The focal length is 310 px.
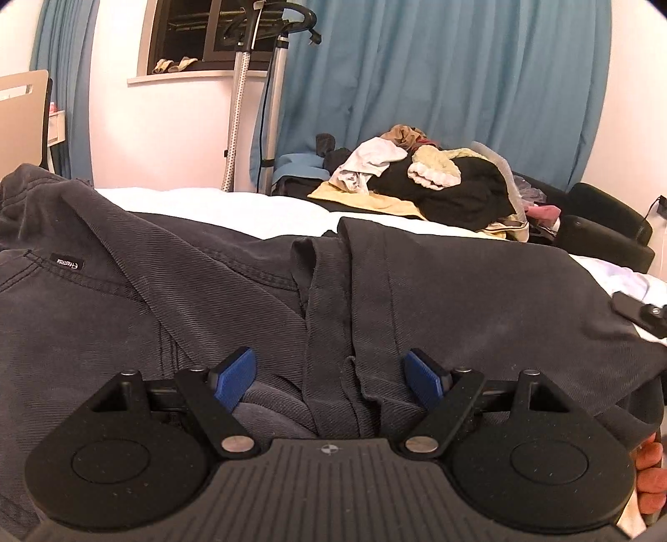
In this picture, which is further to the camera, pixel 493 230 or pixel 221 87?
pixel 221 87

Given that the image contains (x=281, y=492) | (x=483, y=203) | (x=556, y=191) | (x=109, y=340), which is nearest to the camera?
(x=281, y=492)

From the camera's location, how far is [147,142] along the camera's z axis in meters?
1.18

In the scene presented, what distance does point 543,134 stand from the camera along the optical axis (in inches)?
47.05

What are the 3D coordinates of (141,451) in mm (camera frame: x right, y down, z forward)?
(-41, 37, 53)

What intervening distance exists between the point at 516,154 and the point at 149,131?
1.76 meters

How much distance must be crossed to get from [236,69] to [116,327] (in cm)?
101.1

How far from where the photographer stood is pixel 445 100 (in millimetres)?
1135

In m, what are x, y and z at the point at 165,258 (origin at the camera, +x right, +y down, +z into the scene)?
(-0.084, -0.012, 0.147)

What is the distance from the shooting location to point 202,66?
1.09 meters

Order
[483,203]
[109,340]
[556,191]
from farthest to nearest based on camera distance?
[556,191], [483,203], [109,340]

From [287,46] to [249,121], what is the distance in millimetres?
331

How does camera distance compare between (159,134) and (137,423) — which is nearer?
(137,423)

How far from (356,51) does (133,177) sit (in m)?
1.17

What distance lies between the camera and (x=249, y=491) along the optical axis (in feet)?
0.16

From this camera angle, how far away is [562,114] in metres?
1.12

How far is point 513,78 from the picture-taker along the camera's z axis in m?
1.01

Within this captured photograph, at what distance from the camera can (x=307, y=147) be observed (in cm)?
122.7

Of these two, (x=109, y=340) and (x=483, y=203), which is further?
(x=483, y=203)

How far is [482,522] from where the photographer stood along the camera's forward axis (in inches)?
1.49

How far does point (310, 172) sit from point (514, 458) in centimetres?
109.4

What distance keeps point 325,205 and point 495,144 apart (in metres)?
0.96

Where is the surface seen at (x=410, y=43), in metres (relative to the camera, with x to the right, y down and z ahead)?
(0.336, -0.978, 0.988)
